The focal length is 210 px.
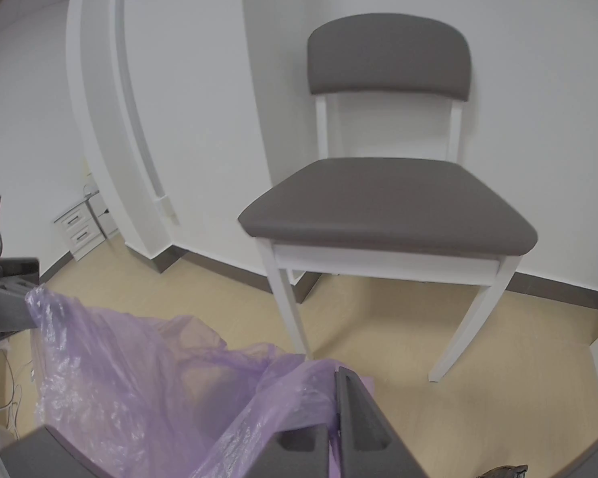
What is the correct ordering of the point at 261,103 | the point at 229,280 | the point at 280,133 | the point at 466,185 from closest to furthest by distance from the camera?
the point at 466,185 → the point at 261,103 → the point at 280,133 → the point at 229,280

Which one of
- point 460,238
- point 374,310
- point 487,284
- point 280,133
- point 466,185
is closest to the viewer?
point 460,238

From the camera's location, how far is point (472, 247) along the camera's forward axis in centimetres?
16.9

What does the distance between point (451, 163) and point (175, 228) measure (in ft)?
3.586

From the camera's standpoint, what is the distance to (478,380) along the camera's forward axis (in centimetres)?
33.0

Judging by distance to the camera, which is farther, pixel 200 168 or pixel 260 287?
pixel 260 287

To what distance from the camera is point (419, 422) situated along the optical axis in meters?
0.305

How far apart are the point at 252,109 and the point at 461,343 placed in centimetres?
62.8

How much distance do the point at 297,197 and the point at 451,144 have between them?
0.428 m

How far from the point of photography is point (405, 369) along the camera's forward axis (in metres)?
0.424

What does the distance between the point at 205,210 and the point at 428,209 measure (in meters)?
0.694

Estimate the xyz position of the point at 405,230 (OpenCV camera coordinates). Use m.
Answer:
(0.107, -0.010, 0.194)

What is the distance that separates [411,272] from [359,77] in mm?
459

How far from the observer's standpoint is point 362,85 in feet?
1.380

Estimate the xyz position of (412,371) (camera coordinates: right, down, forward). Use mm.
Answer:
(283, 336, 412)

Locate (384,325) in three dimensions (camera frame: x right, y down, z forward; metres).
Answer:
(0.252, 0.257, 0.552)

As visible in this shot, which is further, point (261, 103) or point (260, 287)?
point (260, 287)

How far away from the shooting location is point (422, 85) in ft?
1.206

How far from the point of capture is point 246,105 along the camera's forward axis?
42.2cm

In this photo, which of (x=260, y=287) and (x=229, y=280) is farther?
(x=229, y=280)

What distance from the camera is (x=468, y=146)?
434mm

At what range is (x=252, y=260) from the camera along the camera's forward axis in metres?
0.713

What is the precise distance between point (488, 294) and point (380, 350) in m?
0.365
